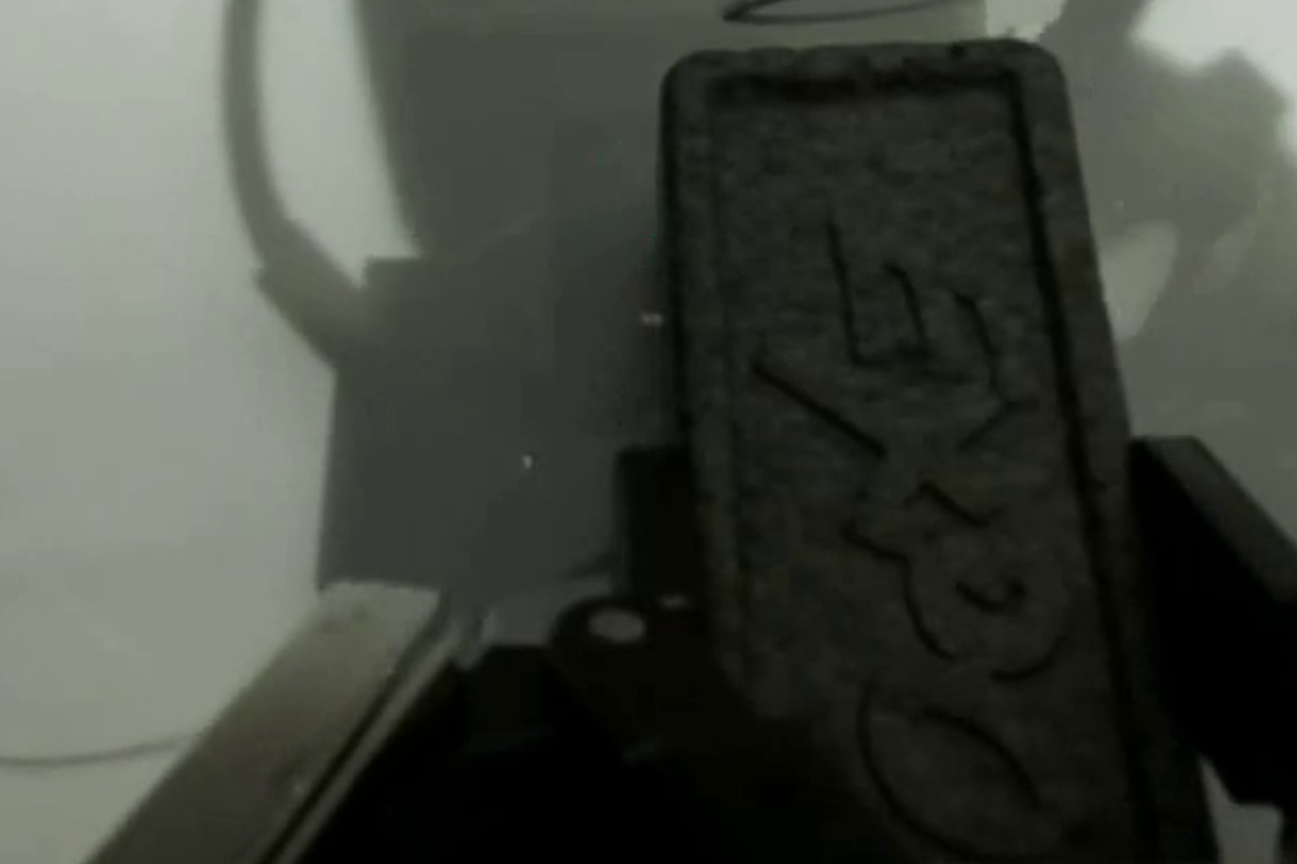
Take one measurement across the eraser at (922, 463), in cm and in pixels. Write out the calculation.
Actual size ≈ 4.4 cm
Endpoints: (695, 509), (1126, 423)
Apparent size = √((1126 - 695)² + (509 - 423)²) = 439 px
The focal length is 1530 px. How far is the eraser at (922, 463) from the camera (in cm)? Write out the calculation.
Distance = focal length · actual size / apparent size = 1530 · 4.4 / 439 = 15.3 cm
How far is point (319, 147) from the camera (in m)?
0.201
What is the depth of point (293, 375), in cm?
19.1
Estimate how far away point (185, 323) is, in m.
0.195
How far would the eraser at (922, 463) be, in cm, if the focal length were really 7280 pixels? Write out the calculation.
Distance = focal length · actual size / apparent size = 7280 · 4.4 / 439 = 73.0 cm
